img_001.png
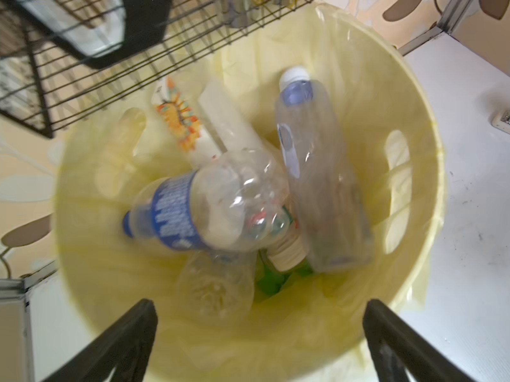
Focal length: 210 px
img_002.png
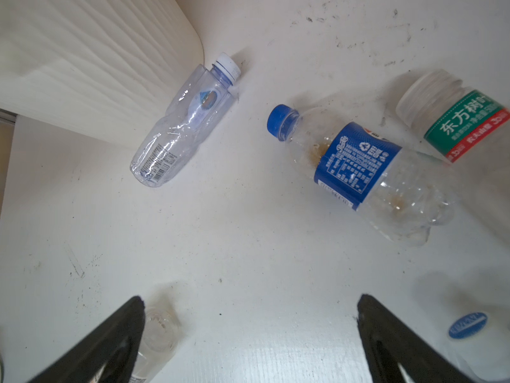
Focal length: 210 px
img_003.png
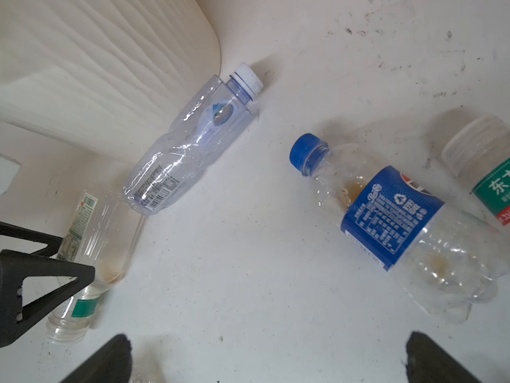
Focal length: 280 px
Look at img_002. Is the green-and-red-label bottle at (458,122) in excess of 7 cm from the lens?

Yes.

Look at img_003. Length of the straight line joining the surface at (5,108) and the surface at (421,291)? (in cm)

32.4 cm.

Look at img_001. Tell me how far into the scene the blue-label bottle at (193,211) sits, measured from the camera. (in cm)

14.5 cm.

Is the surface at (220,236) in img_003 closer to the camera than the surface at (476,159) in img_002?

No.

